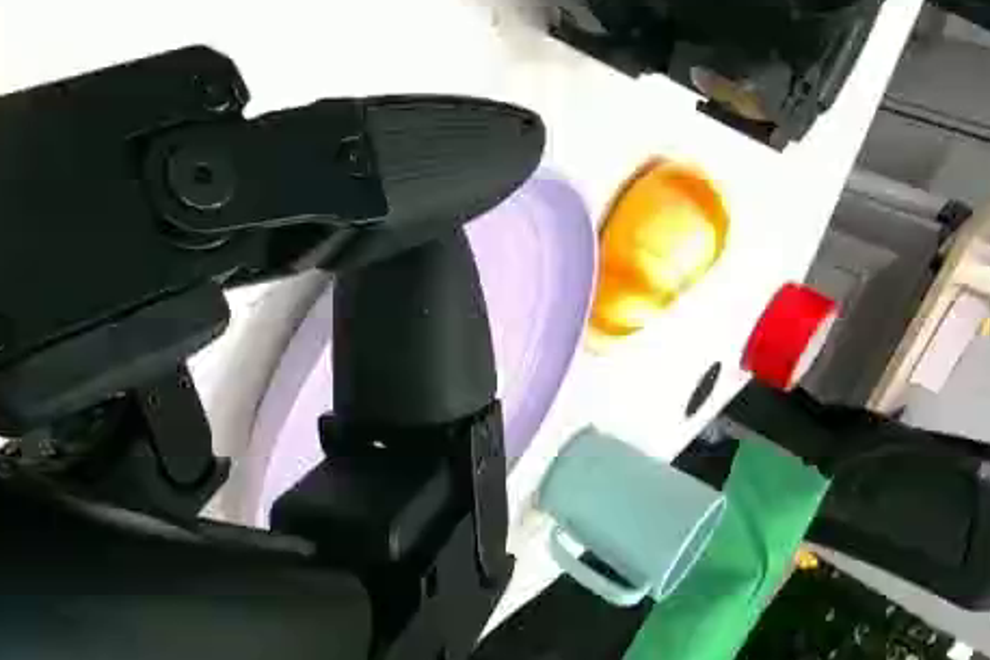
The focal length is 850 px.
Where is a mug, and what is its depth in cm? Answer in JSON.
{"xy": [621, 520], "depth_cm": 52.1}
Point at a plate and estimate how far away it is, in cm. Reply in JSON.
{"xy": [554, 291], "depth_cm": 38.3}
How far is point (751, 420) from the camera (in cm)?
149.3
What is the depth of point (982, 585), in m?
1.310
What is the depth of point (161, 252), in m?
0.076
